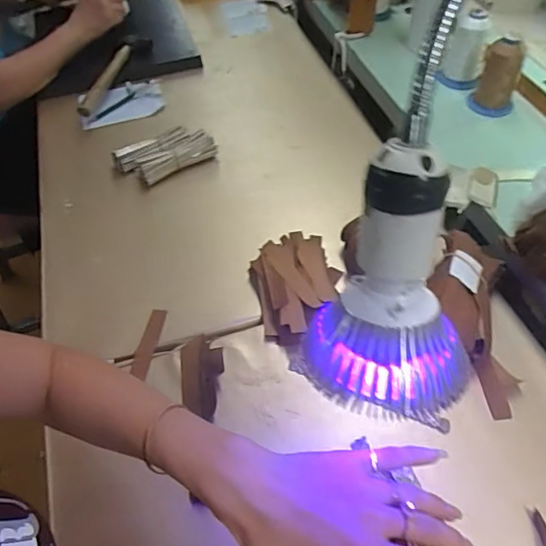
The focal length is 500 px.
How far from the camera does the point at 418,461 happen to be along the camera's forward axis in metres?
0.34

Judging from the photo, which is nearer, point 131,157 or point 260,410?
point 260,410

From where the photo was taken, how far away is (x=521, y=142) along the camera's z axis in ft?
2.56

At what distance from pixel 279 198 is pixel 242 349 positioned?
0.26 meters

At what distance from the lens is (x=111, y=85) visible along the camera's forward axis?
2.949 ft

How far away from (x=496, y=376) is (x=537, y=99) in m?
0.46

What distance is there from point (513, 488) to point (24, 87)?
2.988 ft

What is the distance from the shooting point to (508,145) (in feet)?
2.60

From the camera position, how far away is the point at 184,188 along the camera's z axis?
73.9cm

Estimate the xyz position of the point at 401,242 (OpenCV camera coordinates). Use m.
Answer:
(0.059, -0.014, 0.230)

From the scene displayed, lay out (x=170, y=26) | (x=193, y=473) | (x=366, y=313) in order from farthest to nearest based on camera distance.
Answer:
(x=170, y=26) → (x=193, y=473) → (x=366, y=313)

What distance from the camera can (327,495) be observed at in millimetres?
306

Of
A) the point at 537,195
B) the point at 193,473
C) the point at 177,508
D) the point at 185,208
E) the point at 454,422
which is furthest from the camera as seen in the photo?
the point at 185,208

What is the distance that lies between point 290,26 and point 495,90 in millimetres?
444

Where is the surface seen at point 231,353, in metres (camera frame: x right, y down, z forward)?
(-0.046, 0.090, 0.559)

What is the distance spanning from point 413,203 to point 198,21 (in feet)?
3.21

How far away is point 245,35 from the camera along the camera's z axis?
99.1 cm

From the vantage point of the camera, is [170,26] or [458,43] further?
[170,26]

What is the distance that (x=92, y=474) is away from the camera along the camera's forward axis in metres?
0.48

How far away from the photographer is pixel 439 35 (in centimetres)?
20.2

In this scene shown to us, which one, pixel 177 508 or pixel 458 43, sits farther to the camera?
pixel 458 43

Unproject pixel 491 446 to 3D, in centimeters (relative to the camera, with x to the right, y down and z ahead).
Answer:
(21.4, 17.1, 49.3)

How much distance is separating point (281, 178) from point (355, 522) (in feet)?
1.75
